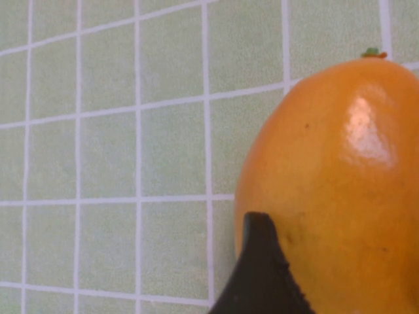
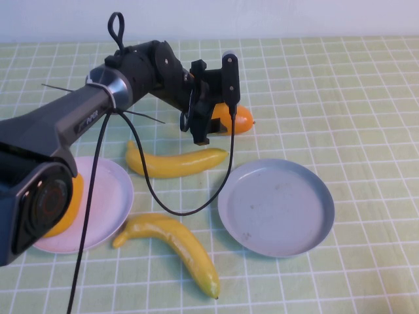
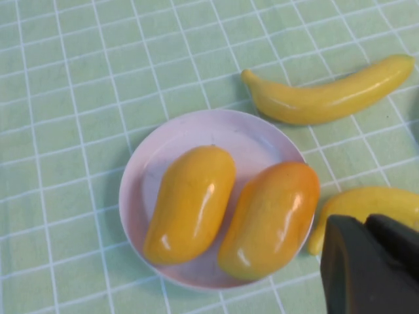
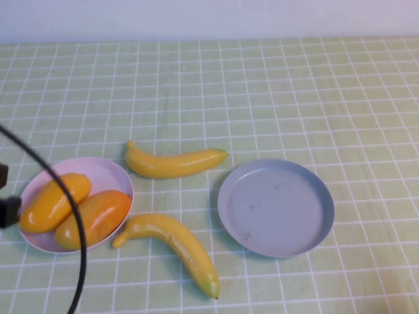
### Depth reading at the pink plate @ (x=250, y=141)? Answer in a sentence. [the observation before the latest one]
The distance from the camera to the pink plate @ (x=250, y=141) is 42 centimeters.

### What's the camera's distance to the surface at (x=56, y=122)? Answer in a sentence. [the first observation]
The surface at (x=56, y=122) is at a depth of 25 centimeters.

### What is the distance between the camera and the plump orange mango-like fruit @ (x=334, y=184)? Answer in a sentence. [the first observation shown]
The distance between the lens and the plump orange mango-like fruit @ (x=334, y=184) is 10 centimeters.

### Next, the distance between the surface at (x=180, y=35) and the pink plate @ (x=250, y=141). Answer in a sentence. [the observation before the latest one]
The segment joining the surface at (x=180, y=35) and the pink plate @ (x=250, y=141) has a length of 17 centimeters.

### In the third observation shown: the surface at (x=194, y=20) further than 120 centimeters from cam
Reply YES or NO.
NO

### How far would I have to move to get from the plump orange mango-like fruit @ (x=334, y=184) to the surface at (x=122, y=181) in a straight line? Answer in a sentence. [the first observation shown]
Measured in 3D, the distance from the plump orange mango-like fruit @ (x=334, y=184) to the surface at (x=122, y=181) is 15 centimeters.

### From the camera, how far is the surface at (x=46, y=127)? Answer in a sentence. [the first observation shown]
Measured from the camera, the surface at (x=46, y=127) is 26 centimeters away.

